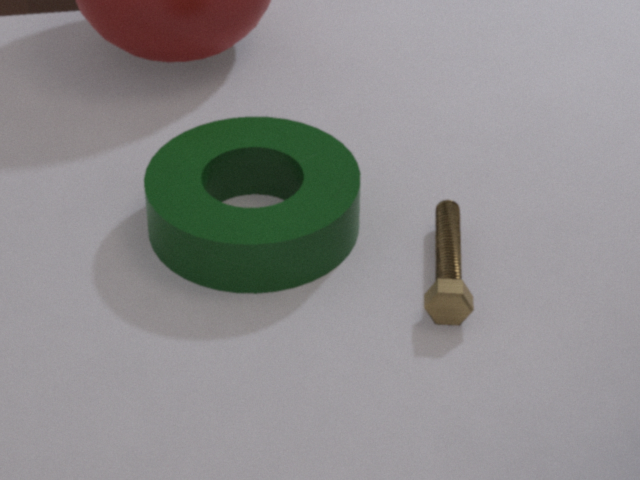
Query: Please tell me the depth of the surface at x=544, y=251 as seen from the camera. A rough figure will do.
Result: approx. 43 cm
Query: Please tell me the depth of the bolt @ x=448, y=284 as seen from the camera. A rough figure will do.
Result: approx. 40 cm
Query: Please tell me the depth of the surface at x=365, y=109 as seen from the camera. A rough figure will do.
Result: approx. 49 cm
Query: Please tell me the depth of the surface at x=181, y=13 as seen from the camera. A rough figure will do.
Result: approx. 47 cm
